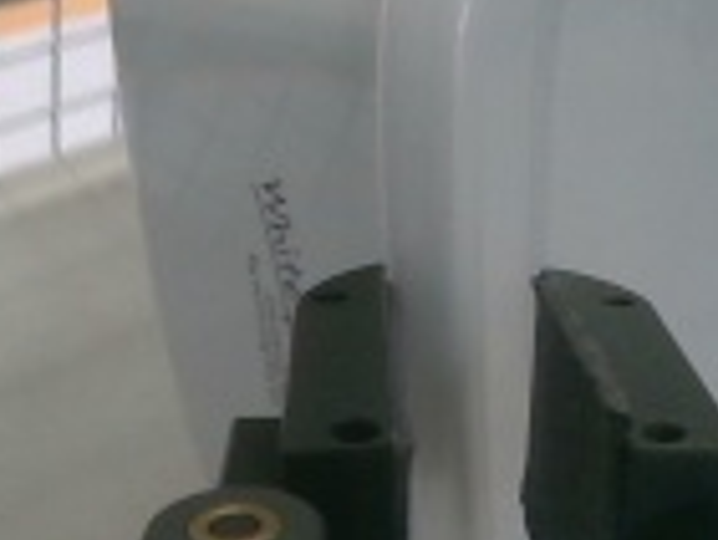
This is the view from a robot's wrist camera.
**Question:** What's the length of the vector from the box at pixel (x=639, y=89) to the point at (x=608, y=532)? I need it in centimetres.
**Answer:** 7.0 cm

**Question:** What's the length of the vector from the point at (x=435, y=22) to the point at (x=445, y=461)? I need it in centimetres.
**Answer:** 4.5 cm

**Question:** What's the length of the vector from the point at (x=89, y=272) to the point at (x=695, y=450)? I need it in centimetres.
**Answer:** 30.6 cm

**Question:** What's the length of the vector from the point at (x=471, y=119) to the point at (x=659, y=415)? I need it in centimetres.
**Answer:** 3.4 cm

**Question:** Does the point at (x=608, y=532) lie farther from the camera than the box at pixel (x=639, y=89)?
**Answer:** No

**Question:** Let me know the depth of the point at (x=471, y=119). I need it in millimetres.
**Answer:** 103 mm

